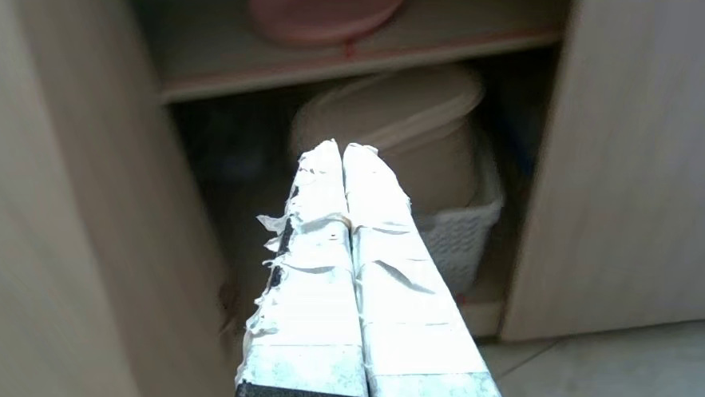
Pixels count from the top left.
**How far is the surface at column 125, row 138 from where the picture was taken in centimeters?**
42.4 cm

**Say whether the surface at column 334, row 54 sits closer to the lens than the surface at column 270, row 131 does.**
Yes

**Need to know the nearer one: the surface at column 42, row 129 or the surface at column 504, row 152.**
The surface at column 42, row 129

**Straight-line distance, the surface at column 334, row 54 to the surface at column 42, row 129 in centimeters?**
35.1 cm

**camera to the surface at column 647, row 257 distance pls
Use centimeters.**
68.7 cm

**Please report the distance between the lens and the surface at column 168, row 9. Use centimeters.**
70.1 cm

